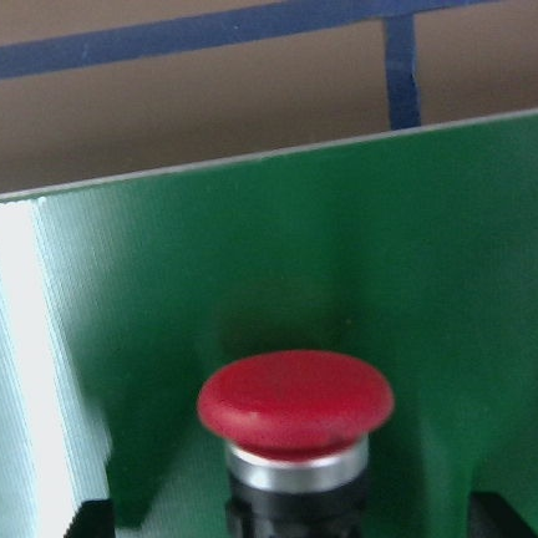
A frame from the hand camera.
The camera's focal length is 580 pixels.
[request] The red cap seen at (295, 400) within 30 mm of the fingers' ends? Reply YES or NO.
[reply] NO.
